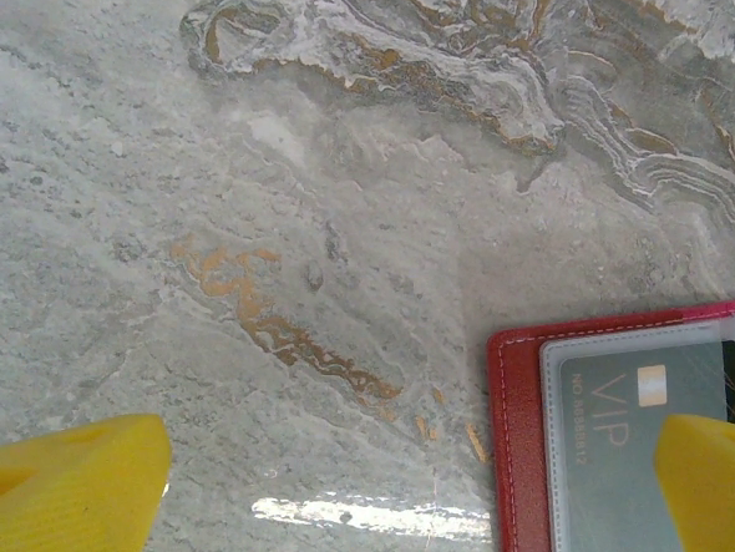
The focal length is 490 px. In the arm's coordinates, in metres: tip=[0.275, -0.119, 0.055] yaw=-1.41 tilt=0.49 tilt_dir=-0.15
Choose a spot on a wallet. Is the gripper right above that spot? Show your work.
Wallet: pixel (517, 456)
Where the gripper would land: (387, 389)
Gap right in the picture ≈ 0.035 m
Gap up in the picture ≈ -0.020 m
Picture right, in the arm's axes = (cos(yaw), sin(yaw)) = (cos(-1.41), sin(-1.41)) = (0.160, -0.987)
Picture up, in the arm's axes = (-sin(yaw), cos(yaw)) = (0.987, 0.160)
Move = gap right × picture right + gap up × picture up = 0.035 × (0.160, -0.987) + (-0.020) × (0.987, 0.160) = (-0.014, -0.038) m
New position = tip + move = (0.275, -0.119) + (-0.014, -0.038) = (0.261, -0.157) m
Length of the move = √((-0.014)² + (-0.038)²) = 0.040 m
Lined up (within 0.02 m)? 0.040 ≥ 0.02, so no
